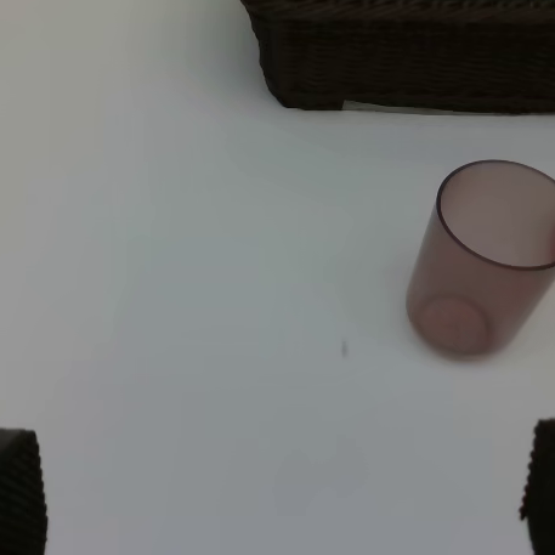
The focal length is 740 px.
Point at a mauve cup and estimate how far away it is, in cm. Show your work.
Location: (505, 226)
Edges: (466, 354), (525, 165)
Span in the image = sqrt((525 - 466)^2 + (354 - 165)^2) = 198 px
Actual span: about 11.1 cm
Depth = focal length * actual span / span in the image = 740 * 11.1 / 198 = 41.5 cm
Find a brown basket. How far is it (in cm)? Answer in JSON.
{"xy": [368, 38], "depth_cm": 48.6}
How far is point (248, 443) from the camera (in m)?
0.398
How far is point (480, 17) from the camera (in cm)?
46.4
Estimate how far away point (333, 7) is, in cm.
46.0
